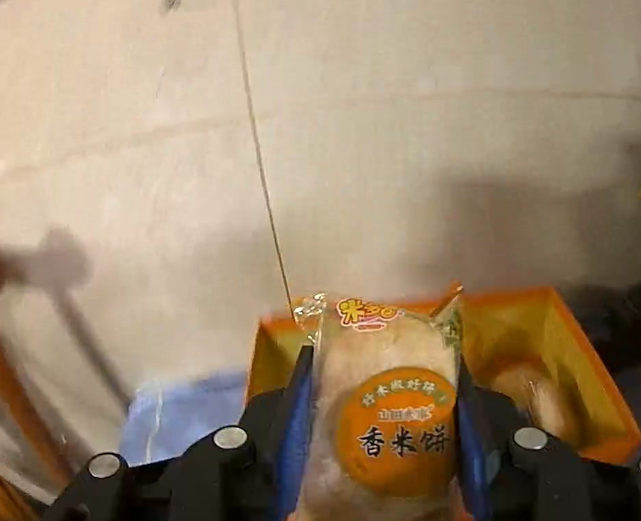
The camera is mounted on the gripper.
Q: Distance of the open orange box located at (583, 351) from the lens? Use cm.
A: 35.7
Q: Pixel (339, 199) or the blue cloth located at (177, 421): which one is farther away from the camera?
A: blue cloth located at (177, 421)
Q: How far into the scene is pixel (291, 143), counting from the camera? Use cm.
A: 38.2
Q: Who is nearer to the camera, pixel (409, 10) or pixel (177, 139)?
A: pixel (409, 10)
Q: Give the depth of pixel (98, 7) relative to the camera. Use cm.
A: 30.3
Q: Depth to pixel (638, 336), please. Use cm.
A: 39.9
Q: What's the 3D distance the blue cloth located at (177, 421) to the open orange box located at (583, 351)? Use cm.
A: 47.2
